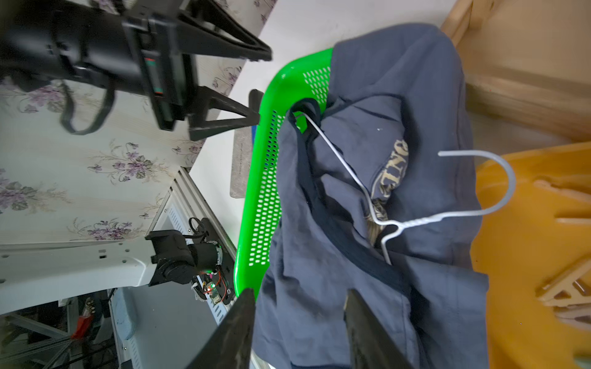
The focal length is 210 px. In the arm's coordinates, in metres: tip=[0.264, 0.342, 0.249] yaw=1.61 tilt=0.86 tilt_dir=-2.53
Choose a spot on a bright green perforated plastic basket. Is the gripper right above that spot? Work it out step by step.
Bright green perforated plastic basket: pixel (300, 81)
Spot straight below the gripper: (366, 269)
Gap right in the picture ≈ -0.103 m
Gap up in the picture ≈ 0.261 m
Picture right, in the arm's axes = (cos(yaw), sin(yaw)) = (cos(1.61), sin(1.61)) = (-0.039, 0.999)
Picture up, in the arm's axes = (-sin(yaw), cos(yaw)) = (-0.999, -0.039)
Move = gap right × picture right + gap up × picture up = -0.103 × (-0.039, 0.999) + 0.261 × (-0.999, -0.039) = (-0.257, -0.113) m
New position = tip + move = (0.264, 0.342) + (-0.257, -0.113) = (0.007, 0.229) m
Distance to move = √((-0.257)² + (-0.113)²) = 0.281 m
Lined up (within 0.02 m)? 0.281 ≥ 0.02, so no
